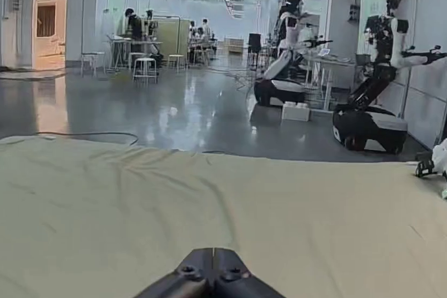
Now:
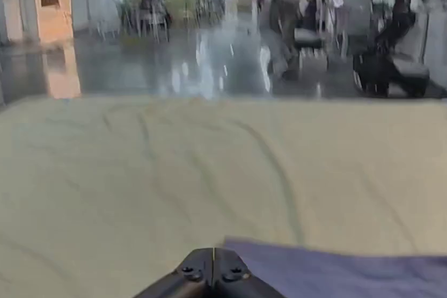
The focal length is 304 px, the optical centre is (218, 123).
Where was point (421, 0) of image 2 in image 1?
[402, 56]
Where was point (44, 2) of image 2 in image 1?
[40, 30]
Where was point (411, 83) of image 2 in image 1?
[389, 138]
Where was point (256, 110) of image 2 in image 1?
[223, 166]
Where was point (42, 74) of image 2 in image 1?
[32, 103]
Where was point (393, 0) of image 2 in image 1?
[374, 55]
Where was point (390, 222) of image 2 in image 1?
[324, 280]
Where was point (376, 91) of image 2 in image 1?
[354, 145]
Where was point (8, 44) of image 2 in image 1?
[1, 69]
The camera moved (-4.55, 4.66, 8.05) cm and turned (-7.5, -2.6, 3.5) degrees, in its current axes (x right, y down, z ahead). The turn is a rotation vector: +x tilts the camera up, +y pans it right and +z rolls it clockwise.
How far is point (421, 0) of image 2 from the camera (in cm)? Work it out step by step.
In image 1: (402, 56)
Lens distortion: too large to triangulate
Depth by eye ≈ 204.5 cm
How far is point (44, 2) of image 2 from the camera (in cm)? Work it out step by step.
In image 1: (40, 30)
Lens distortion: too large to triangulate
Depth by eye ≈ 605.3 cm
